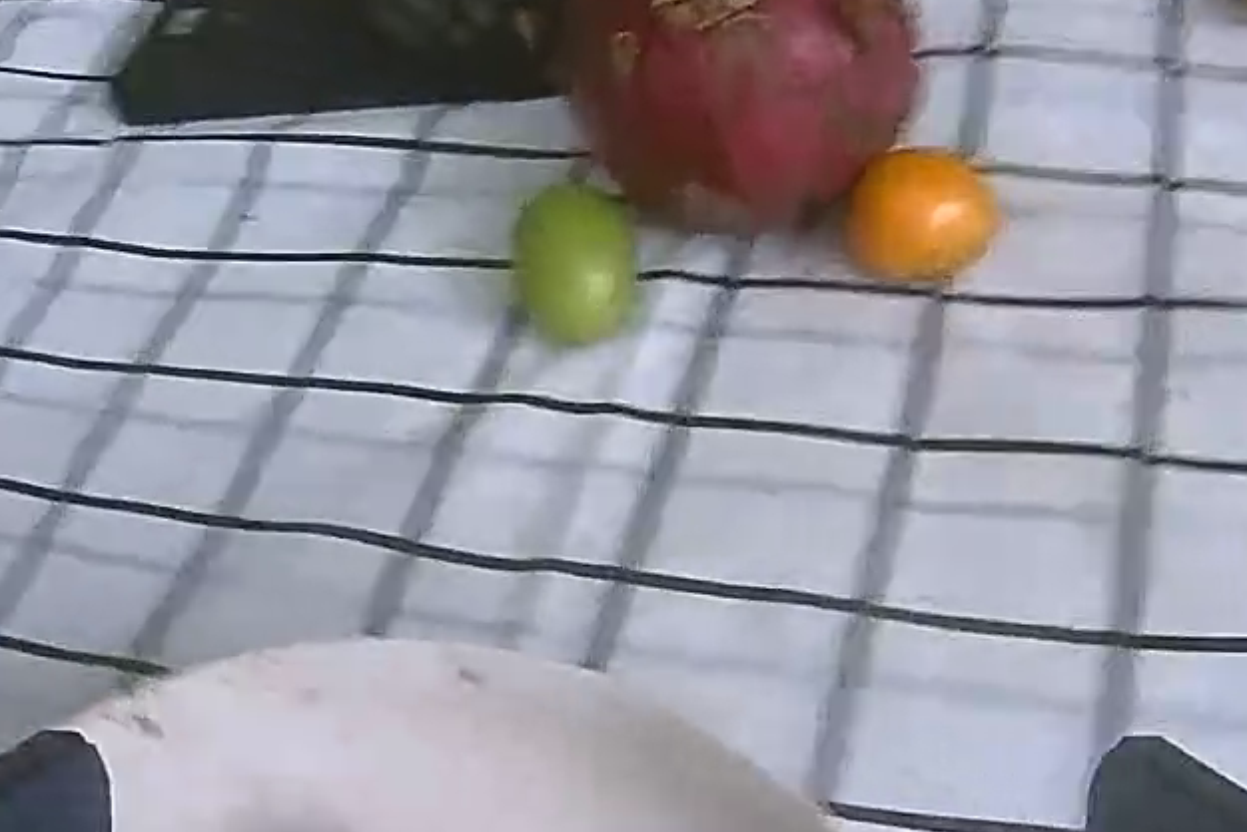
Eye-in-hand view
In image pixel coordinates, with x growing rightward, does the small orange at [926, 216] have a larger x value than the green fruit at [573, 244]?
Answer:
yes
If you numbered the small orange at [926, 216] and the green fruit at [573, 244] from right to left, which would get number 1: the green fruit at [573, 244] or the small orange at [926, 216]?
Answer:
the small orange
